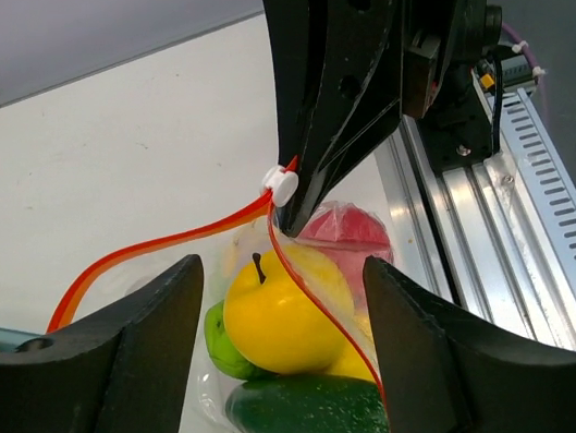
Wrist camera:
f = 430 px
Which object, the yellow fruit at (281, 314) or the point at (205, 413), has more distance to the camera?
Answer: The point at (205, 413)
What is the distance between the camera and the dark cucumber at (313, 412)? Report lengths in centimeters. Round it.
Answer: ~23 cm
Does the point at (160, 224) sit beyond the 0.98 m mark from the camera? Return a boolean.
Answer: False
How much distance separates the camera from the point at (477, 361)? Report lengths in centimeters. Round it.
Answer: ~6 cm
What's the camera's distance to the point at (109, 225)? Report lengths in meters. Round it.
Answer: ~0.55 m
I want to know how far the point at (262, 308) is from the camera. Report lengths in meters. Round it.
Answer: ~0.24 m
